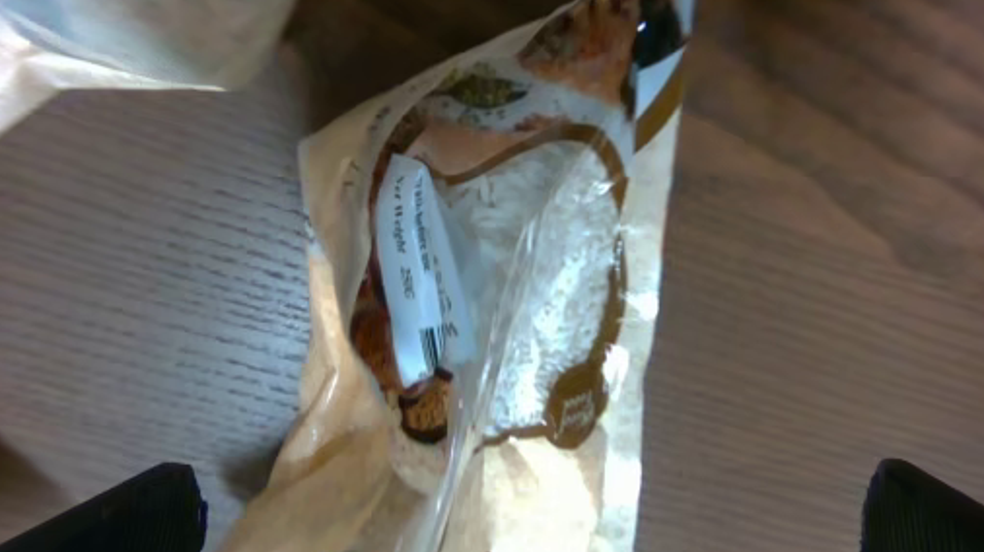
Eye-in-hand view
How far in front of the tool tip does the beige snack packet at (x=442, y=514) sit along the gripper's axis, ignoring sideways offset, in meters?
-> 0.021 meters
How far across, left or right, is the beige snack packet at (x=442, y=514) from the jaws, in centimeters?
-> left 1.1 centimeters
